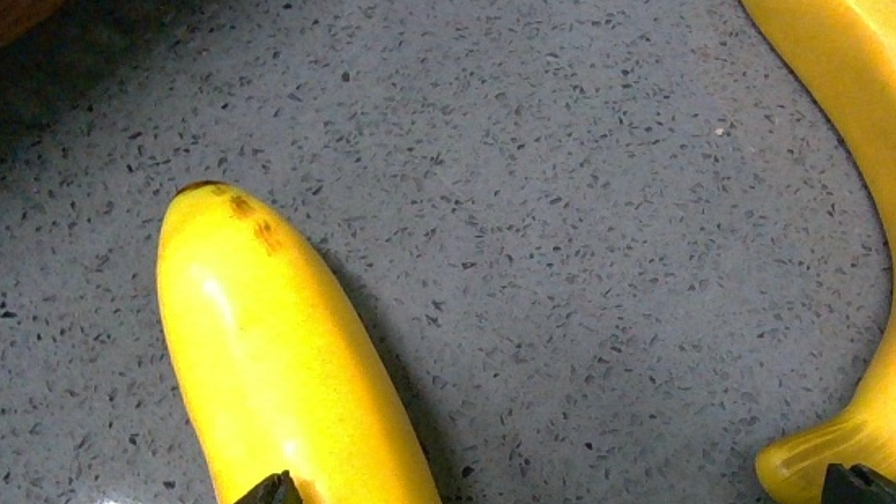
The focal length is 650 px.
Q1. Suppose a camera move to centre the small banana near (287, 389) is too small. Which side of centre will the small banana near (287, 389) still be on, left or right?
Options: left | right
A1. left

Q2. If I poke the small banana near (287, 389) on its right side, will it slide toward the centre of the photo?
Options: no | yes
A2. no

